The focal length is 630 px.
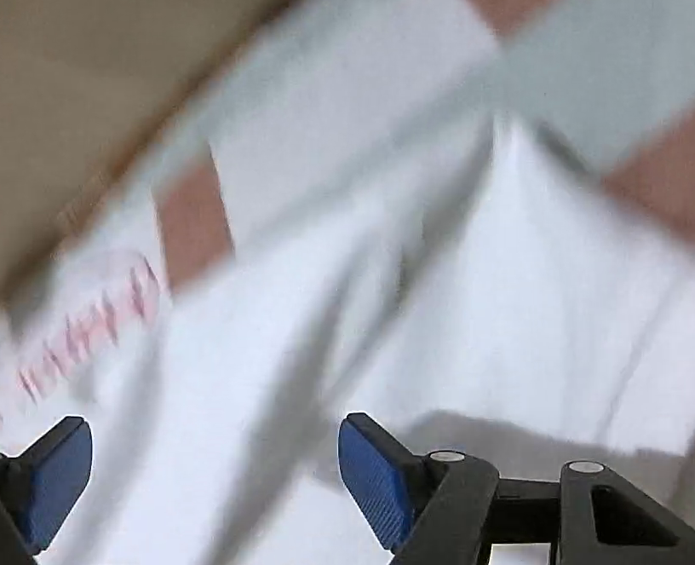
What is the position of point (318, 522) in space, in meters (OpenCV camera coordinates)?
(-0.007, 0.075, 0.192)

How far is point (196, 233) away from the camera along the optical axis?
284 millimetres

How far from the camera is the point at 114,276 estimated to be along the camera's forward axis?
1.032 feet

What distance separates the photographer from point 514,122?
0.198 m

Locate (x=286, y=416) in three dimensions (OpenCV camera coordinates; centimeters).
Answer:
(-2.0, 4.5, 21.5)

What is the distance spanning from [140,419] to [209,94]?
16.7 centimetres

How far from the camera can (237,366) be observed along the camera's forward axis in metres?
0.237

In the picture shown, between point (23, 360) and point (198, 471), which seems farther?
point (23, 360)

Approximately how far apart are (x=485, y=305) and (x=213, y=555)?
13.0 centimetres

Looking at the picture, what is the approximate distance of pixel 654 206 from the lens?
0.162 meters

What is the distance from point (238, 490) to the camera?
218 millimetres

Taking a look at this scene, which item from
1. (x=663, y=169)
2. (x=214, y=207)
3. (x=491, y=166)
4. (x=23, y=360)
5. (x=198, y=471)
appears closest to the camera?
(x=663, y=169)

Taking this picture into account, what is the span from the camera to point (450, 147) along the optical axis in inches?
8.26

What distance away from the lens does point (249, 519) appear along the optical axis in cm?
21.0

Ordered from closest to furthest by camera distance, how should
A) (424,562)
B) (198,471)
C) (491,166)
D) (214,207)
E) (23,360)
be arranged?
(424,562), (491,166), (198,471), (214,207), (23,360)

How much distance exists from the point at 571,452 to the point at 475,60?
0.444 feet

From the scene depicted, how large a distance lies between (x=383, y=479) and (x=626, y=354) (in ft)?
0.268

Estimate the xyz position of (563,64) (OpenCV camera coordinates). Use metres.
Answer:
(0.073, -0.069, 0.192)

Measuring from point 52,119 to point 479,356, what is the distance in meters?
0.258

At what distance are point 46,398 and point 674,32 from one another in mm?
339

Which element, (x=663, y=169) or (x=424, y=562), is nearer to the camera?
(x=424, y=562)

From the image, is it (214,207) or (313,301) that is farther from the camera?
(214,207)

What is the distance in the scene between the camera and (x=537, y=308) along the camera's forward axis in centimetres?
17.2
